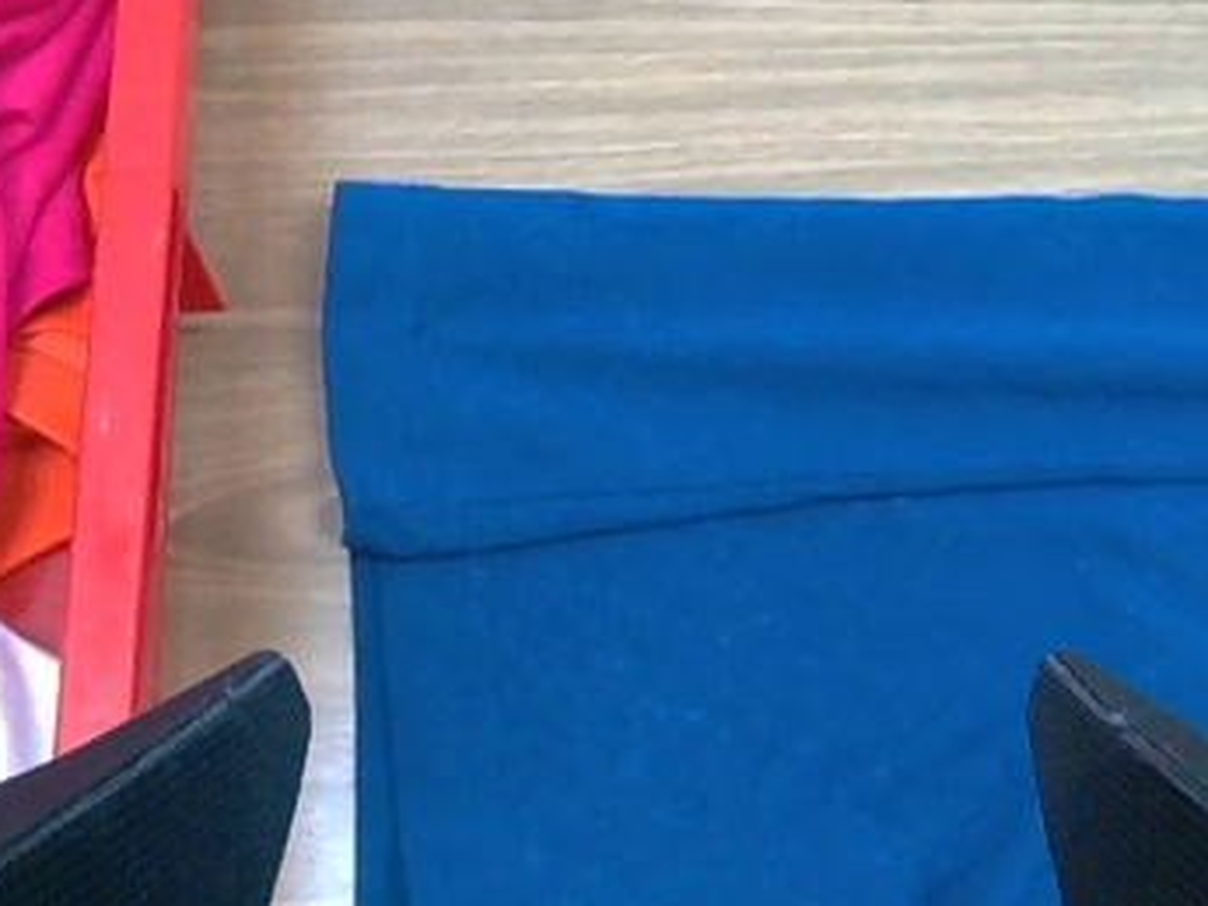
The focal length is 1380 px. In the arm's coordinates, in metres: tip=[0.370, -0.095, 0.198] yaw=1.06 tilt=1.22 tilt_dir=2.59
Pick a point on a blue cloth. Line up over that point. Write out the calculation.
Blue cloth: at (733, 498)
Where the gripper would land: (605, 854)
Offset right in the picture ~ 0.029 m
Offset up in the picture ~ 0.085 m
Picture right, in the arm's axes = (cos(yaw), sin(yaw)) = (cos(1.06), sin(1.06)) = (0.489, 0.872)
Picture up, in the arm's axes = (-sin(yaw), cos(yaw)) = (-0.872, 0.489)
Move = offset right * picture right + offset up * picture up = 0.029 * (0.489, 0.872) + 0.085 * (-0.872, 0.489) = (-0.060, 0.067) m
Goal = tip + move = (0.370, -0.095) + (-0.060, 0.067) = (0.310, -0.028) m
Distance to move = sqrt((-0.060)**2 + 0.067**2) = 0.090 m
Lined up before the move (within 0.02 m)? 0.090 >= 0.02, so no
